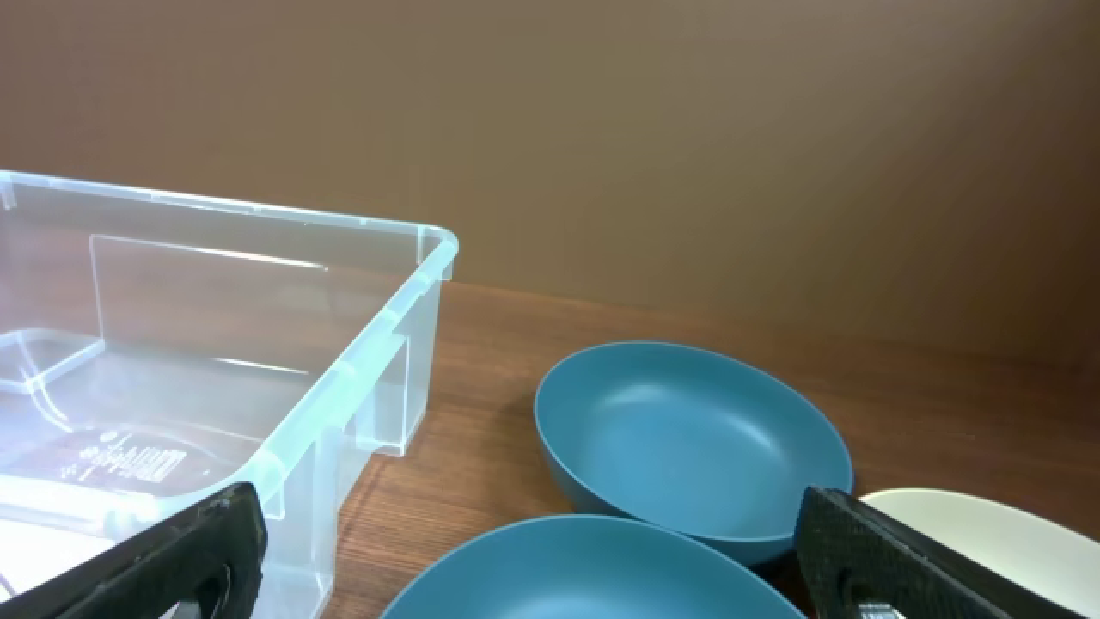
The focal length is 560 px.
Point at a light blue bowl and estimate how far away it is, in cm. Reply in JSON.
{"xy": [690, 447], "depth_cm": 41.2}
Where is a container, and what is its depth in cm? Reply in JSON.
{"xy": [219, 320], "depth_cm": 43.6}
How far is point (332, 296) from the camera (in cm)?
41.5
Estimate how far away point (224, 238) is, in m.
0.407
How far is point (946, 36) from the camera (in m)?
0.487
